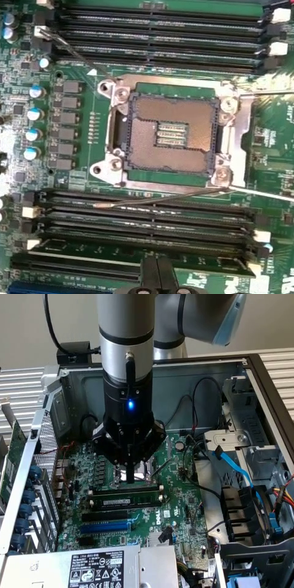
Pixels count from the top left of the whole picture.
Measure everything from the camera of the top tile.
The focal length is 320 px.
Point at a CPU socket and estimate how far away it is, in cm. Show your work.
Pixel: (167, 134)
Endpoints: (129, 131), (216, 137)
Size in the image = √((216 - 129)² + (137 - 131)²) = 87 px
Physical size ≈ 5.8 cm
Depth = focal length · physical size / size in the image = 320 · 5.8 / 87 = 21.3 cm
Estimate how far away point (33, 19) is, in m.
0.216
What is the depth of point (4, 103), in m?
0.221
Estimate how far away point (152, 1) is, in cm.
21.2
